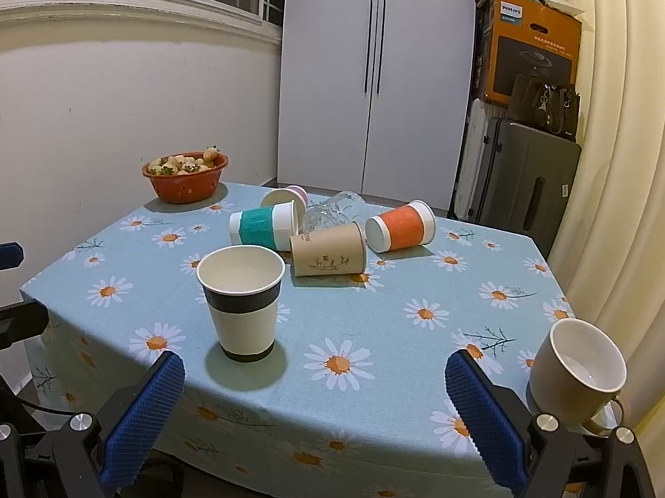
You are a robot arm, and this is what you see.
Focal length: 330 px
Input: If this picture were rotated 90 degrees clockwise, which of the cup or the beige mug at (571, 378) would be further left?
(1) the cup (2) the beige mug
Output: 2
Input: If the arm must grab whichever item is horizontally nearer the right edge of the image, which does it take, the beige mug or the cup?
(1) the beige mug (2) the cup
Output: 1
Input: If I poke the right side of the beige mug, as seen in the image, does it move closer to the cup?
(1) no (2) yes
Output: 2
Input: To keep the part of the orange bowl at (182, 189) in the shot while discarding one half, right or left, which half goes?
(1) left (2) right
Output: 2
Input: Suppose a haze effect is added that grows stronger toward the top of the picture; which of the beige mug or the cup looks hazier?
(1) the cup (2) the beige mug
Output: 1
